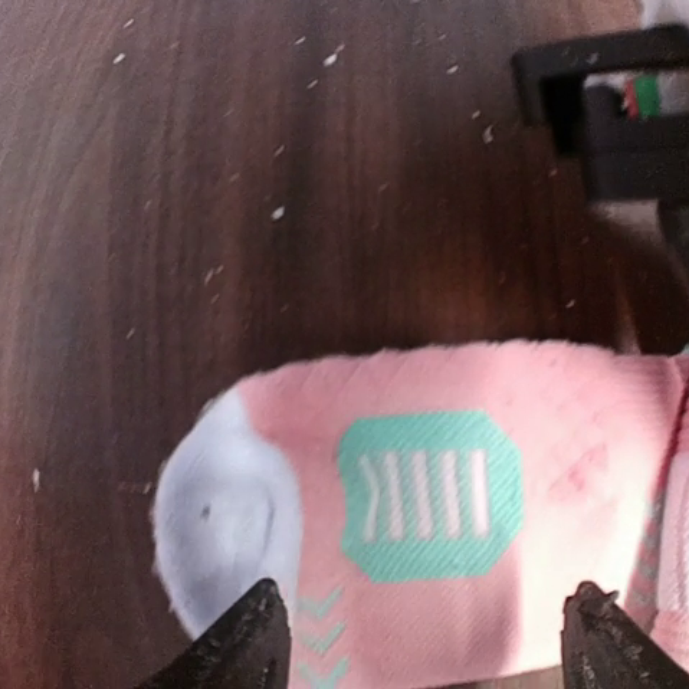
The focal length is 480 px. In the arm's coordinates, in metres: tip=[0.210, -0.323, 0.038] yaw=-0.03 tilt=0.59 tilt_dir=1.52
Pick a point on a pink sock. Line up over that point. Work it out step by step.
Pink sock: at (462, 482)
Where the gripper would land: (419, 584)
Gap right in the image ≈ 0.010 m
Gap up in the image ≈ 0.026 m
Image right, in the arm's axes = (cos(yaw), sin(yaw)) = (cos(-0.03), sin(-0.03)) = (1.000, -0.030)
Image up, in the arm's axes = (-sin(yaw), cos(yaw)) = (0.030, 1.000)
Move = gap right × image right + gap up × image up = 0.010 × (1.000, -0.030) + 0.026 × (0.030, 1.000) = (0.011, 0.026) m
Target = tip + move = (0.210, -0.323) + (0.011, 0.026) = (0.221, -0.297) m
Distance to move = √(0.011² + 0.026²) = 0.028 m
Lined up to begin with (within 0.02 m)? 0.028 ≥ 0.02, so no
